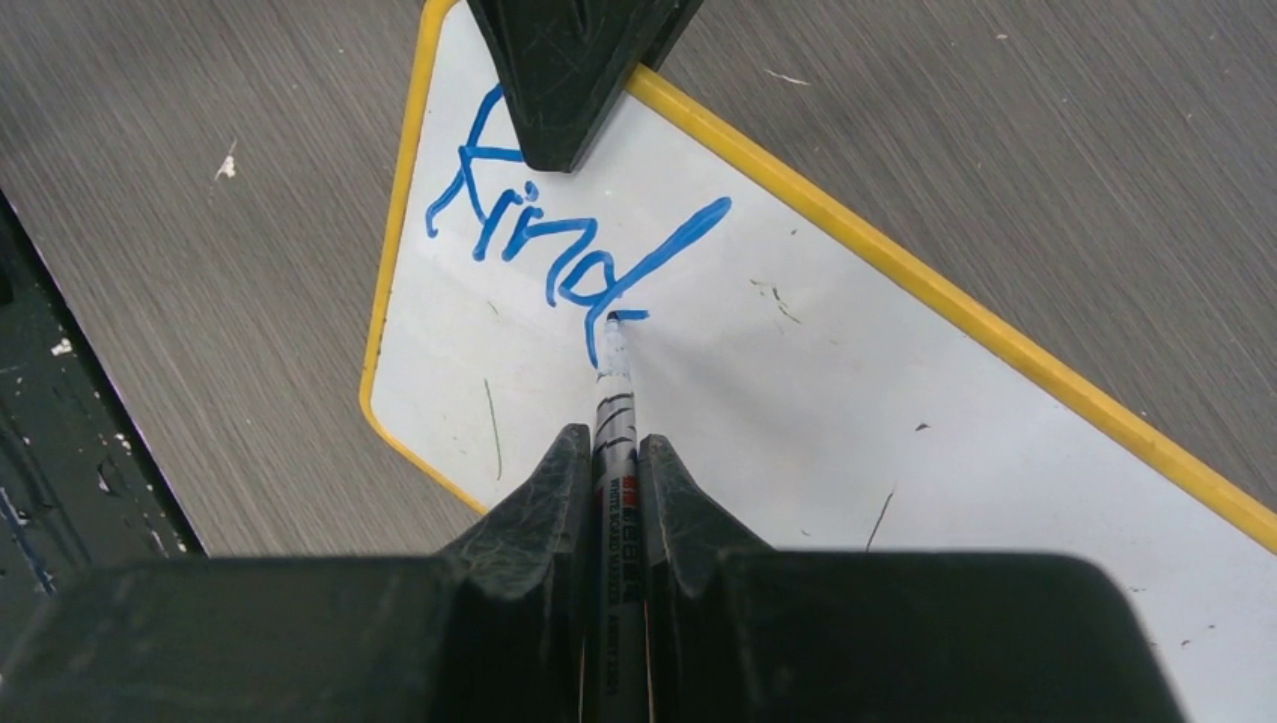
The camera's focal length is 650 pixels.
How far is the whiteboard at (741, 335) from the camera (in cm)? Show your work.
Real size ~ 23.4 cm
Edges: (387, 233), (1215, 473)
Size in pixels = sqrt((1215 - 387)**2 + (473 - 233)**2) = 862 px
Distance from the camera = focal length * real size / size in pixels = 650 * 23.4 / 862 = 17.6 cm
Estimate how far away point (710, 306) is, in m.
0.176
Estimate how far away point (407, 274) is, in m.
0.226
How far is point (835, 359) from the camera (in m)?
0.167
